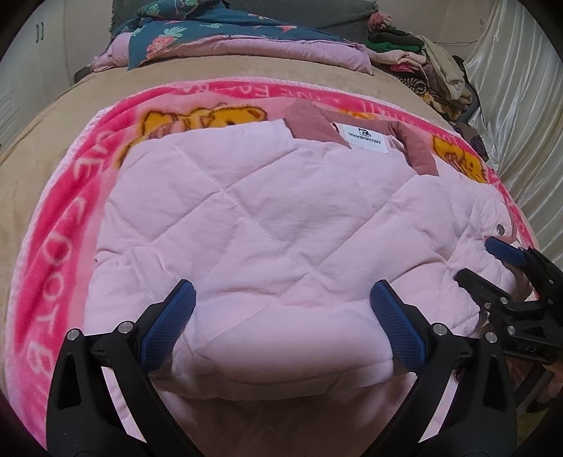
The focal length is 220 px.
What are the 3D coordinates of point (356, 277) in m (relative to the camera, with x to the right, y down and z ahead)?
(0.041, 0.030, 0.108)

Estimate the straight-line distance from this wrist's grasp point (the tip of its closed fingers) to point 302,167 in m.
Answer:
0.072

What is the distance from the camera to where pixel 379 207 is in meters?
0.132

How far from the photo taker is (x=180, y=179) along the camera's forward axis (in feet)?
0.394

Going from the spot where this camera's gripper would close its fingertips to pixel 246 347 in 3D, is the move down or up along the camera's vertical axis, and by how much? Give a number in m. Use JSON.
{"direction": "down", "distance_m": 0.020}

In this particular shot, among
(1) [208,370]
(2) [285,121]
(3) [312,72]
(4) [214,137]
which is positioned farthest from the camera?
(3) [312,72]

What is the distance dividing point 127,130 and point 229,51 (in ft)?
2.423

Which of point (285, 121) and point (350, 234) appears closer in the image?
point (350, 234)

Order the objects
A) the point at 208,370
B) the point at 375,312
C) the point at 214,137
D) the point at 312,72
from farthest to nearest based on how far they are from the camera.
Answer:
the point at 312,72 > the point at 214,137 > the point at 375,312 > the point at 208,370

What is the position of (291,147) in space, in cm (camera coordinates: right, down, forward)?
(0.8, -5.3, 14.7)

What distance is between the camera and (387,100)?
58.4cm

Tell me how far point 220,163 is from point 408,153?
274 millimetres

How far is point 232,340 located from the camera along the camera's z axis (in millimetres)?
83

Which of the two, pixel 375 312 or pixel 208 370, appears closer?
pixel 208 370

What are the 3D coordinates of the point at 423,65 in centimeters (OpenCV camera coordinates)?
(99.3, -109.2, 95.1)

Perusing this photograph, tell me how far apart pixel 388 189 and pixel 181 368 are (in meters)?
0.166

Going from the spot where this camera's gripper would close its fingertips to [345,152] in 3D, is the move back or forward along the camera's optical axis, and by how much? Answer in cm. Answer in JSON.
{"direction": "forward", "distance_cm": 2.8}

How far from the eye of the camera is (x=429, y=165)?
245 millimetres

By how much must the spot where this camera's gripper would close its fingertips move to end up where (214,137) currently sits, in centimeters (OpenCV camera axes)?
(-4.9, -9.7, 1.5)

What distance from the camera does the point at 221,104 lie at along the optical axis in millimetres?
307

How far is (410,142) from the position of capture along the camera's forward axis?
0.905ft

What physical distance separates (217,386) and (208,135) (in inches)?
6.29

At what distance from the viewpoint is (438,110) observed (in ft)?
3.695

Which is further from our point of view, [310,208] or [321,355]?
[310,208]

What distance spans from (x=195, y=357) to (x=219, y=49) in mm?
1003

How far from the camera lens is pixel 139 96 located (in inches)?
12.04

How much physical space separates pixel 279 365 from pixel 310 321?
0.084 ft
